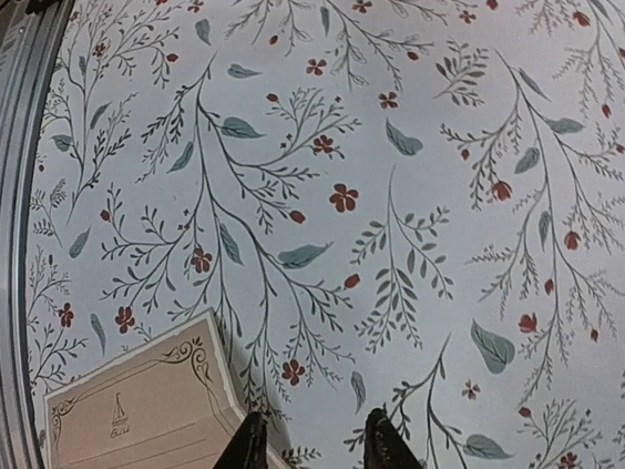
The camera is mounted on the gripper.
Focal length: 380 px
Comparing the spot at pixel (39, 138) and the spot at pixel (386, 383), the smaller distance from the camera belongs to the spot at pixel (386, 383).
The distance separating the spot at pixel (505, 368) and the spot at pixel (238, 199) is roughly 7.4 inches.
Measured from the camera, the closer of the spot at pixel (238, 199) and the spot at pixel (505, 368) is the spot at pixel (505, 368).
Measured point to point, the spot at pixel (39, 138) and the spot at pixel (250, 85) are 8.6 inches apart.
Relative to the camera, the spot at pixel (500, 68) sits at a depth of 8.3 inches.
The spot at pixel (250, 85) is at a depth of 9.5 inches.
